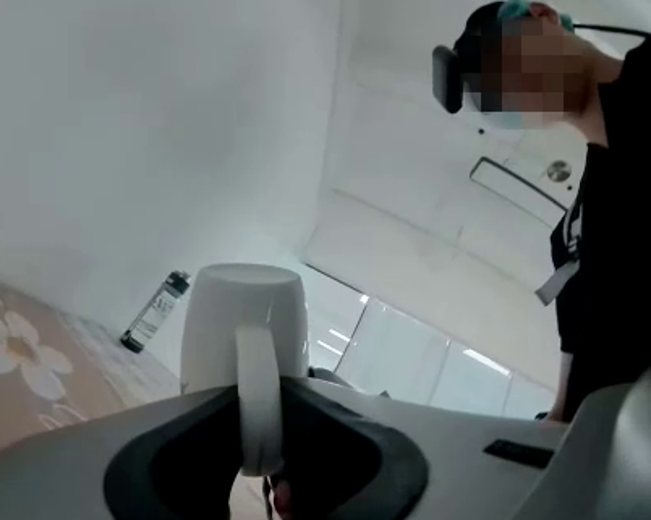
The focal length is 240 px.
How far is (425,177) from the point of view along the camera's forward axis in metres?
2.303

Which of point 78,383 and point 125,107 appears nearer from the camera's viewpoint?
point 78,383

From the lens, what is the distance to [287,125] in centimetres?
103.6

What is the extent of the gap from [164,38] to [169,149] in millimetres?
257

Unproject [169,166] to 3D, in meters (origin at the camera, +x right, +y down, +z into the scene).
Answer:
(-0.380, -0.241, 0.501)

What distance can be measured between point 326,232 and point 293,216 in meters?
1.204

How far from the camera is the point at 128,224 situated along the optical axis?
45.3 centimetres

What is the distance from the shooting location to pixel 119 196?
39.5 centimetres

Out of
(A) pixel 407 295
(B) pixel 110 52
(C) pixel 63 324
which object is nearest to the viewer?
(B) pixel 110 52

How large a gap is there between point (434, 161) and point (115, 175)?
236.5 cm

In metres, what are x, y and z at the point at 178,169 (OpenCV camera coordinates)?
(-0.375, -0.244, 0.539)

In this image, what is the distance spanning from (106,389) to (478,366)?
3.470 meters

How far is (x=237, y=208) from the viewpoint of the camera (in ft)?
3.073

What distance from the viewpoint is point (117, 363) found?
1.164 ft

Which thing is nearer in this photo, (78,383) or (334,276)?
(78,383)

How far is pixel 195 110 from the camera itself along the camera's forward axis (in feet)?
1.625

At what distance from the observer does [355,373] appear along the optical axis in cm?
270.9

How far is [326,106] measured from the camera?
1411mm

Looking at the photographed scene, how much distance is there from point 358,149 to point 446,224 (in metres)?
1.228

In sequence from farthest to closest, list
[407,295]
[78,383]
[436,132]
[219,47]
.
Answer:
[407,295] → [436,132] → [219,47] → [78,383]

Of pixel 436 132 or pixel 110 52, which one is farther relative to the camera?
pixel 436 132

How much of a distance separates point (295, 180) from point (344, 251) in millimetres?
1550

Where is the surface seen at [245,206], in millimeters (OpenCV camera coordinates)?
(-340, -235, 999)
